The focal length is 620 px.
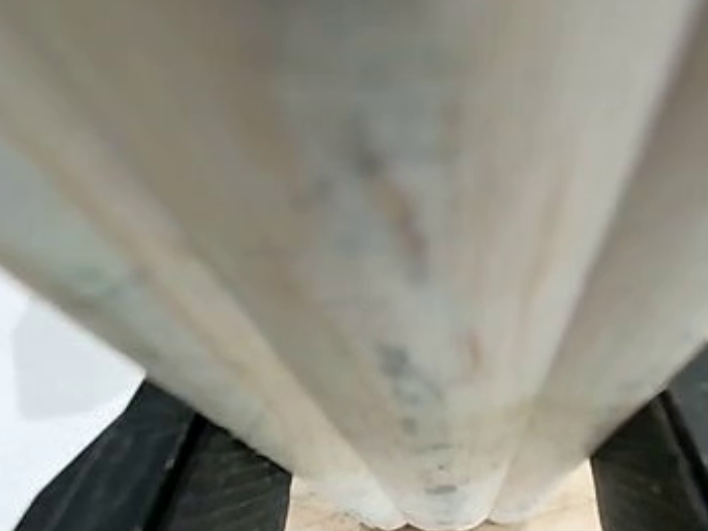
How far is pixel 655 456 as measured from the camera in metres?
0.061

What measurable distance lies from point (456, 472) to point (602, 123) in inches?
2.00

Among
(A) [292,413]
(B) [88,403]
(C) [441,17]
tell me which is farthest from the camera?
(B) [88,403]

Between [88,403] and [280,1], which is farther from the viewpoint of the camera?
[88,403]

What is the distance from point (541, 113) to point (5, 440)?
18.0 cm

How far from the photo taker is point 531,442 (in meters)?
0.069

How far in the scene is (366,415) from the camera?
6.2cm

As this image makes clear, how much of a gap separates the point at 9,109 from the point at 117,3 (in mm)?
10

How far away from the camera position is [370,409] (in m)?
0.061

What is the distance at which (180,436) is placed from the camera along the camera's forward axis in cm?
6.6

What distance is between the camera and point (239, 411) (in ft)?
0.218

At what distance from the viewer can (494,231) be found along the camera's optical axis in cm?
4.1

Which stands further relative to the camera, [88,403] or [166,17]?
[88,403]

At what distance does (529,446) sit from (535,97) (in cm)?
4.8

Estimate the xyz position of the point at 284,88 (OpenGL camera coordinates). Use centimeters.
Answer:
(-0.4, 1.0, -3.5)

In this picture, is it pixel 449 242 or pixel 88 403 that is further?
pixel 88 403

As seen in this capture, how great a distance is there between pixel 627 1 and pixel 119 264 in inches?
1.51

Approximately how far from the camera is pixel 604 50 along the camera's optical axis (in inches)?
1.24

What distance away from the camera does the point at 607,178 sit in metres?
0.038

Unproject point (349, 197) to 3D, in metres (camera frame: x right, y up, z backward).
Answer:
(0.000, 0.004, -0.040)

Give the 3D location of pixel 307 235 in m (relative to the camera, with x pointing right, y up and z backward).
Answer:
(-0.003, 0.002, -0.043)

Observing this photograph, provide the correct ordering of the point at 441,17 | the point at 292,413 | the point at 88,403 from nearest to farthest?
1. the point at 441,17
2. the point at 292,413
3. the point at 88,403
